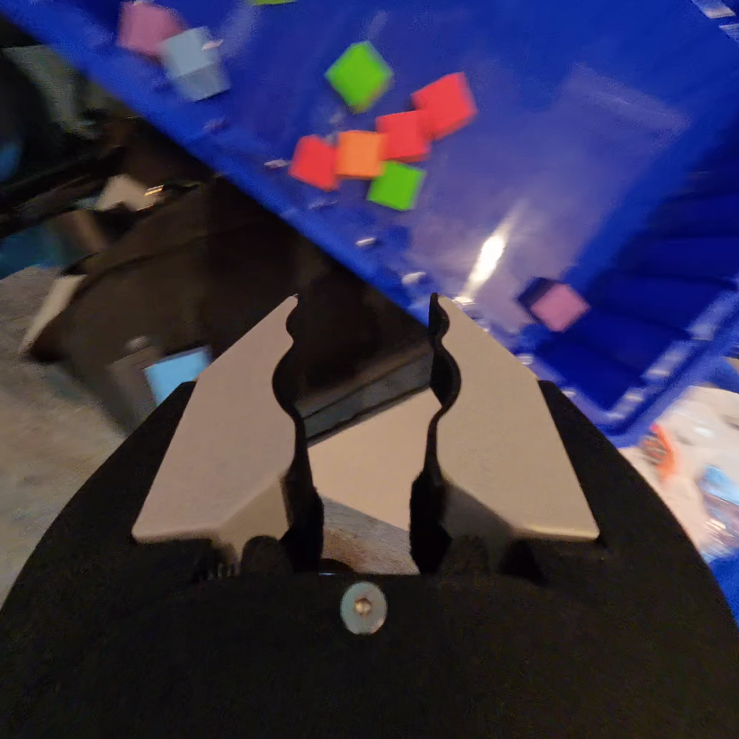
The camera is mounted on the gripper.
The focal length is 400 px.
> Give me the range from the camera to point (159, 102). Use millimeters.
174 mm
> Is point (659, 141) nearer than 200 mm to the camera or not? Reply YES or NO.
NO
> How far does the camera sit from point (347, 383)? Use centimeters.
27.6 cm
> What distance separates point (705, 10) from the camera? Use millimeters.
228 mm
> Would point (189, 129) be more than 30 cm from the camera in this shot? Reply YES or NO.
NO
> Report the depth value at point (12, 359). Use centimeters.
124.1 cm
